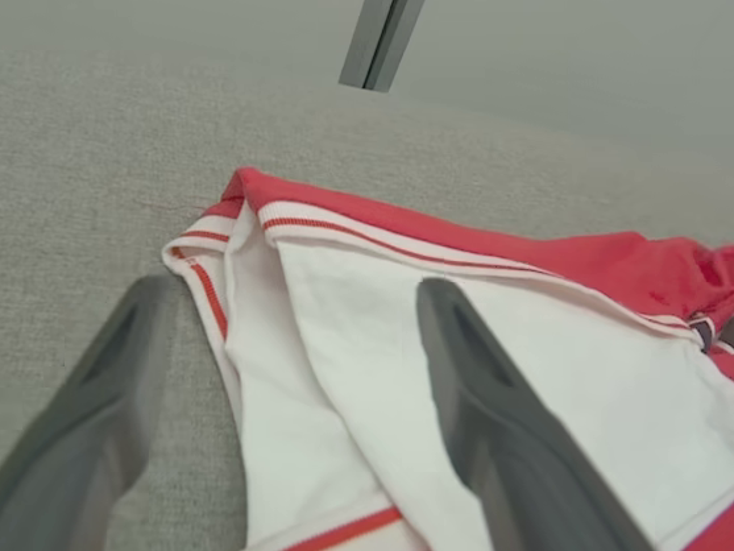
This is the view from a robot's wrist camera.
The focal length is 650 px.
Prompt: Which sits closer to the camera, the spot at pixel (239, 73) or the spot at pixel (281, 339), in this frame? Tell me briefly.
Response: That would be the spot at pixel (281, 339).

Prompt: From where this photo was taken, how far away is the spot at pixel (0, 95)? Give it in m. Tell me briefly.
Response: It's 0.27 meters away.

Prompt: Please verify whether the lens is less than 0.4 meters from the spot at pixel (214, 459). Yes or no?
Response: yes

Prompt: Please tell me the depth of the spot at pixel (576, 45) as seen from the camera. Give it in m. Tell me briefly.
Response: The depth is 0.76 meters.

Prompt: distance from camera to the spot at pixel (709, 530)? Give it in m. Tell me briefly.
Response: 0.19 meters.

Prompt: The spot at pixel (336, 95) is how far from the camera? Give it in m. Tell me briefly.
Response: It's roughly 0.38 meters from the lens.

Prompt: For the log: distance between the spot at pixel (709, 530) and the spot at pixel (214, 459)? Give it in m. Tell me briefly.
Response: Around 0.14 meters, point to point.

